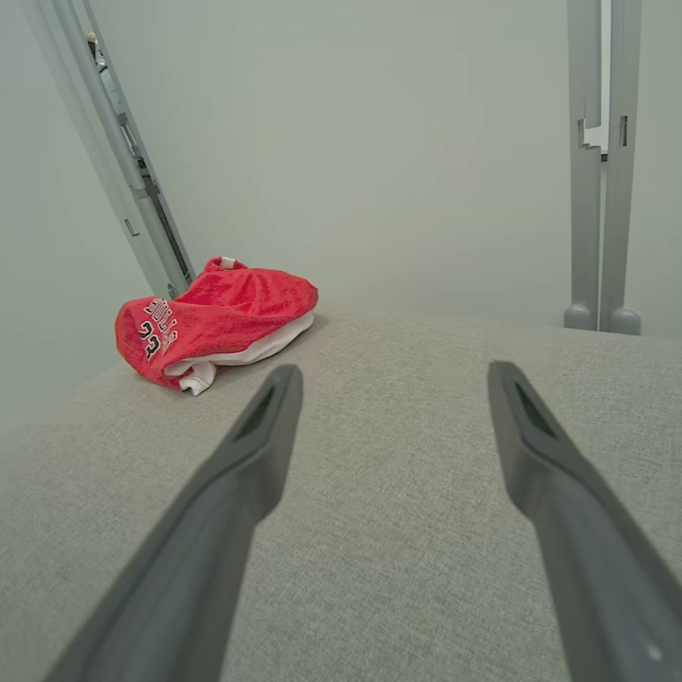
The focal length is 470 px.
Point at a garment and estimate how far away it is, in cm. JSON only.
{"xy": [210, 322], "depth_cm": 43.8}
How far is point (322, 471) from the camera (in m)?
0.31
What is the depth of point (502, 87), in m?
0.64
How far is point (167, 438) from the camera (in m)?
0.39
